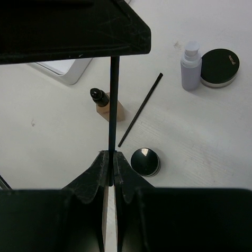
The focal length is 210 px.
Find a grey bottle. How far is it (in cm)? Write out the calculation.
Position in the image: (190, 65)
Endpoints: (180, 66), (201, 66)
Size in pixels = 201 − 180 = 21 px
Real size ≈ 2.9 cm
Depth = focal length × real size ÷ size in pixels = 210 × 2.9 ÷ 21 = 29.0 cm
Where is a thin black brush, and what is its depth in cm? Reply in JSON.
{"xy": [113, 106], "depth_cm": 13.7}
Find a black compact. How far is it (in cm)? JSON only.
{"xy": [219, 67], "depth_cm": 34.1}
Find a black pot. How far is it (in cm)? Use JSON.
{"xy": [144, 161], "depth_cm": 33.2}
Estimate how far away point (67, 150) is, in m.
0.428
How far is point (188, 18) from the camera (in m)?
0.417
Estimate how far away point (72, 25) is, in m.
0.091
